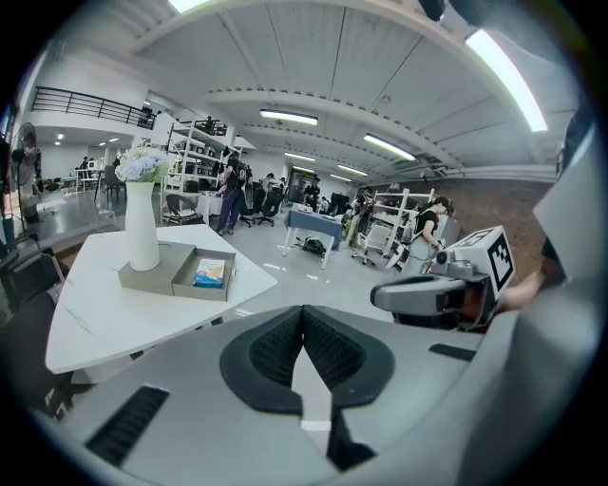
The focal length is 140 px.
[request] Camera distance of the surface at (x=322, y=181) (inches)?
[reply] 201.7 in
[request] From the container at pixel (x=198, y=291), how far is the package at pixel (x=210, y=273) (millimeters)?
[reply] 83 mm
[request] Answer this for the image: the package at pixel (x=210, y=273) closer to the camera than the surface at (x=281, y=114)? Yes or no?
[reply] yes
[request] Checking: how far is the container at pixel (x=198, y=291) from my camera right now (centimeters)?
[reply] 32.8 cm
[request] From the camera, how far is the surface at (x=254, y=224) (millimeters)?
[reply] 3639 mm
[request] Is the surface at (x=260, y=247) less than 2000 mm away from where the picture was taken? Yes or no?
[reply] no
